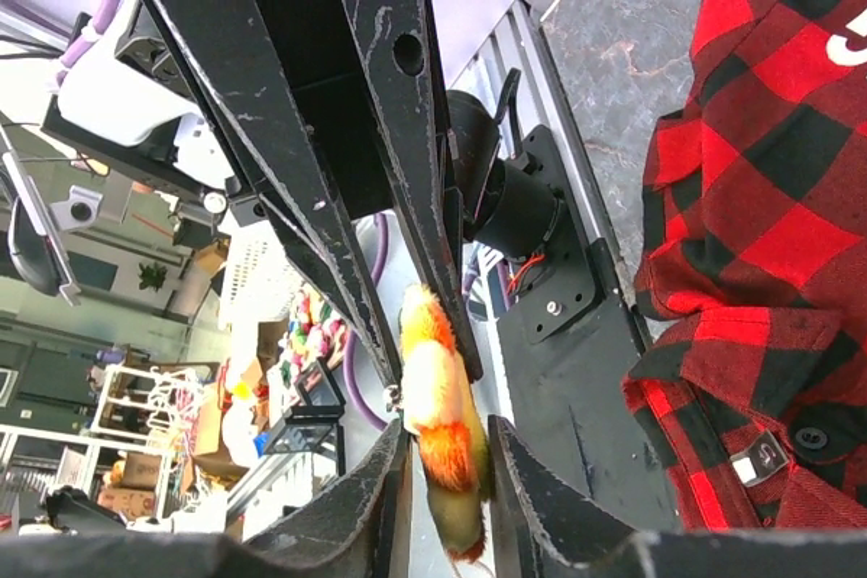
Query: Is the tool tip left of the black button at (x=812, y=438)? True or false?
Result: true
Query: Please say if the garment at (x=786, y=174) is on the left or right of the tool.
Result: right
